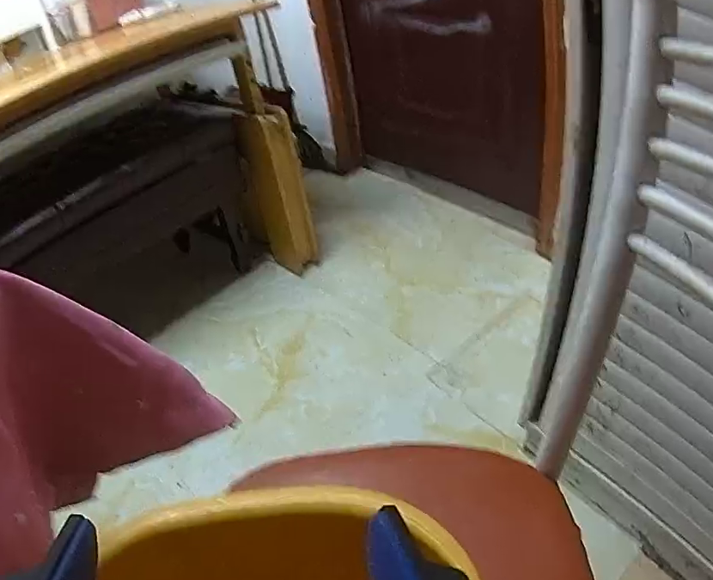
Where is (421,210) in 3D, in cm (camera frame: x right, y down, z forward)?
(21.6, -25.9, 170.5)

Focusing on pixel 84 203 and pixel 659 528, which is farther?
pixel 84 203

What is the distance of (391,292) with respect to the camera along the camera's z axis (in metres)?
1.389

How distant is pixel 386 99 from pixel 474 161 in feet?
1.225

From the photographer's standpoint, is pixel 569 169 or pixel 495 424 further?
pixel 495 424

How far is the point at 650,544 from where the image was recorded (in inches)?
29.67

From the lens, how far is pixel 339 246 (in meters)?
1.578

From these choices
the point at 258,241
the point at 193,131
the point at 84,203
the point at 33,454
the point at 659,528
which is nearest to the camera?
the point at 33,454

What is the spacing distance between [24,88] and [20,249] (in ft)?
1.103

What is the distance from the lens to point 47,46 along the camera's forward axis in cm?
127.9

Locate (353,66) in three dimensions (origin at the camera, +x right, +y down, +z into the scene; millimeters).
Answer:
(26, -785, 1745)

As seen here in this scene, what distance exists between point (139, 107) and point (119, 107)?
5.9cm

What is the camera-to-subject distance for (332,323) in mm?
1306

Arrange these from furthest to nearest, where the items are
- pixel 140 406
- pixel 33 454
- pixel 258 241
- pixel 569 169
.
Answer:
pixel 258 241
pixel 569 169
pixel 140 406
pixel 33 454

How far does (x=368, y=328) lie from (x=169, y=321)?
1.725 feet

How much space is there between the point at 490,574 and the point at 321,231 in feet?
4.394

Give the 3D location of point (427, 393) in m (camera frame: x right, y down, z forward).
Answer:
(0.156, 0.216, 1.114)

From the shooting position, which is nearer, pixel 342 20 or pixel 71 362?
pixel 71 362

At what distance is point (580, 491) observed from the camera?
34.14 inches

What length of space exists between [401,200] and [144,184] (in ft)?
2.990

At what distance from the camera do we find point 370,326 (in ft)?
4.235

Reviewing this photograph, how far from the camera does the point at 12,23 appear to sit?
1.172 metres

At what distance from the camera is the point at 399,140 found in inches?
70.49
